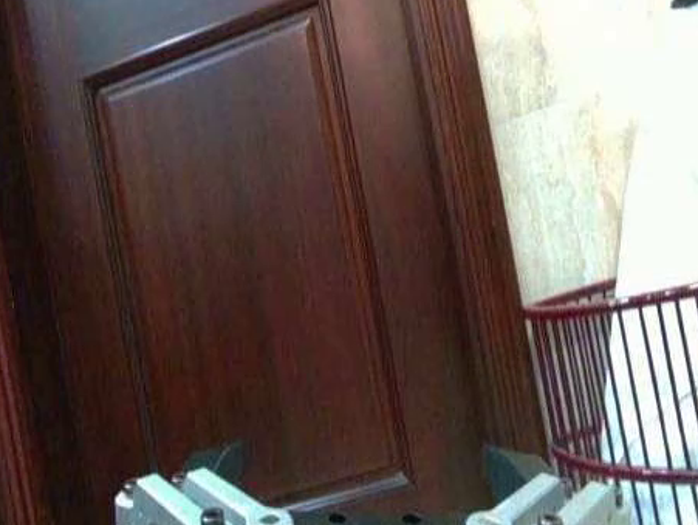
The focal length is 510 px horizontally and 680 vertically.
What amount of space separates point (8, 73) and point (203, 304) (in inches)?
17.65

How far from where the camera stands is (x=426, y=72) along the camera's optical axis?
2.454 ft

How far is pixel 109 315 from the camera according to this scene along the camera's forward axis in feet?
2.800

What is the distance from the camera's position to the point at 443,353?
0.820 meters

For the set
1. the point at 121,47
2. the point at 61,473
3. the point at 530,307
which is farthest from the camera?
the point at 121,47

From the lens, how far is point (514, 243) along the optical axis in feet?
2.367

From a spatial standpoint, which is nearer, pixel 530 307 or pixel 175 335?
pixel 530 307

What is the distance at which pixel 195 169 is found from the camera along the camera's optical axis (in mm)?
859

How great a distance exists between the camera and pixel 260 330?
2.781ft

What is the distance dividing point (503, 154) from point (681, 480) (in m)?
0.374

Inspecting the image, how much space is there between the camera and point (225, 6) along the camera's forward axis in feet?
2.833

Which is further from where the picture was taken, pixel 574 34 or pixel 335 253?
pixel 335 253

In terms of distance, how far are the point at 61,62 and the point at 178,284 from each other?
35.6 centimetres

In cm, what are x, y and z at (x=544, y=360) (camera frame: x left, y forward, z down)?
(-26.8, 69.9, 10.2)

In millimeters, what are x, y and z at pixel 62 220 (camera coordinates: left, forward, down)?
(496, 859, -54)

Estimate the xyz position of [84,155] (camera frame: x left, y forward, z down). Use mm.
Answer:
(459, 863, -138)

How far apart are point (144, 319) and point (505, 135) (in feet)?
2.046

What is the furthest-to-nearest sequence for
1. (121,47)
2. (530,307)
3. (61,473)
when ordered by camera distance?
(121,47) > (61,473) > (530,307)

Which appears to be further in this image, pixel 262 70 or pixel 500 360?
pixel 262 70

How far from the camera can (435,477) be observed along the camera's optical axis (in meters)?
0.814

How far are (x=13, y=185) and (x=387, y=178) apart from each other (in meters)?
0.617

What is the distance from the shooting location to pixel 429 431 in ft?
2.684

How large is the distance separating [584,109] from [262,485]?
2.178ft
